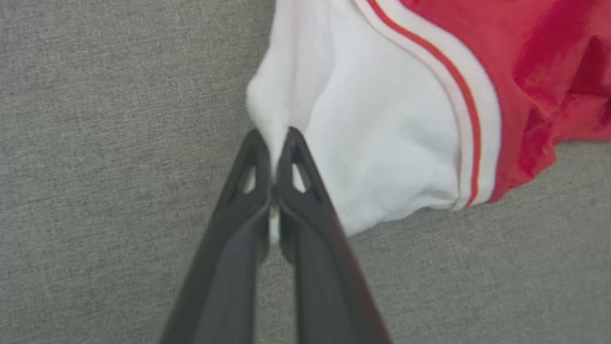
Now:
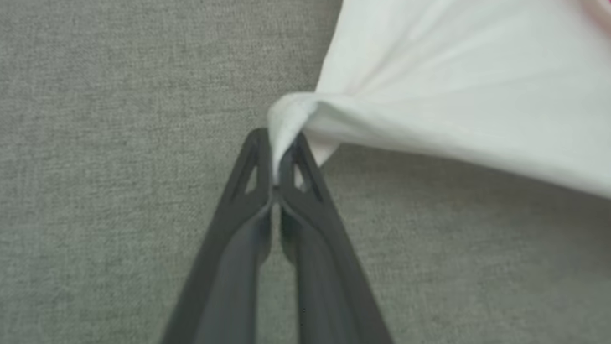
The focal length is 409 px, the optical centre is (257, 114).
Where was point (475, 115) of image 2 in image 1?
hidden
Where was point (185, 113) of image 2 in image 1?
out of view
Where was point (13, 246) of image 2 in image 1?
out of view
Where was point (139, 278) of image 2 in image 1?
out of view
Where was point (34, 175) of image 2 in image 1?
out of view
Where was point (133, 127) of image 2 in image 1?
out of view
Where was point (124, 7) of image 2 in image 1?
out of view
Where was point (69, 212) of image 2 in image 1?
out of view
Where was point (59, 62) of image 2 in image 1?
out of view
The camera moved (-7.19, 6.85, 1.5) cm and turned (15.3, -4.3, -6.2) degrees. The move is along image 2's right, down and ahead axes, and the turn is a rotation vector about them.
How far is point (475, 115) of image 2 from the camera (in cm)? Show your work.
Match in image 1: hidden, so can't triangulate
Depth by eye ≈ 13.3 cm
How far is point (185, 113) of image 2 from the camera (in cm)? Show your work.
Match in image 1: out of view, so can't triangulate
Depth by eye ≈ 13.7 cm
